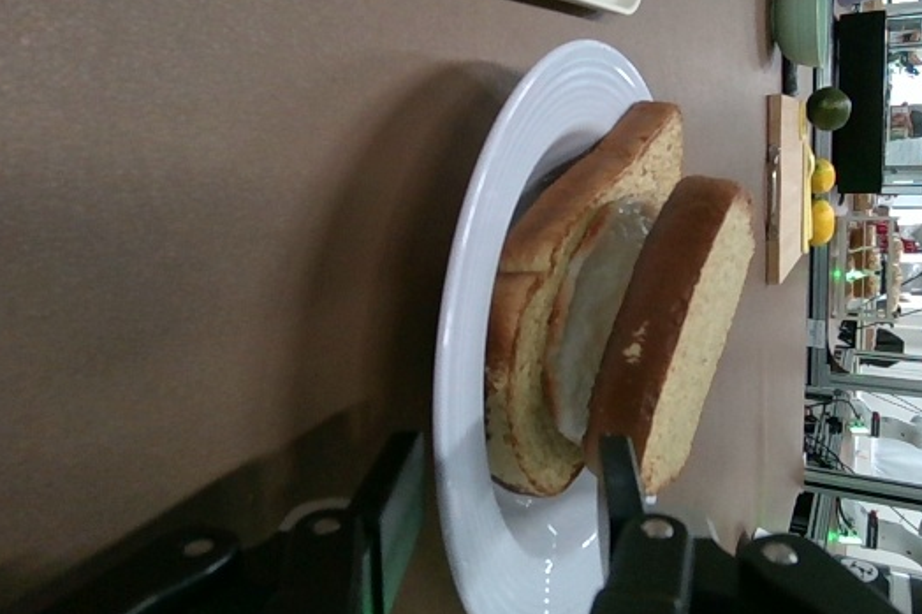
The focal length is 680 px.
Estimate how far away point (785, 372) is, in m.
1.062
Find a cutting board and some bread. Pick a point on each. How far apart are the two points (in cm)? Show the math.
Cutting board: pixel (787, 132), depth: about 87.6 cm
Bread: pixel (665, 343), depth: about 18.6 cm
Offset across the image: about 31.6 cm
Depth offset = 87.6 - 18.6 = 69.0 cm
Distance = sqrt(offset across the image^2 + depth offset^2) = sqrt(31.6^2 + 69.0^2) = 75.9 cm
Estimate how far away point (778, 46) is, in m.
0.855
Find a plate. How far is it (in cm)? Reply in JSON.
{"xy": [525, 555], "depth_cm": 22.1}
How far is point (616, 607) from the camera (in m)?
0.089
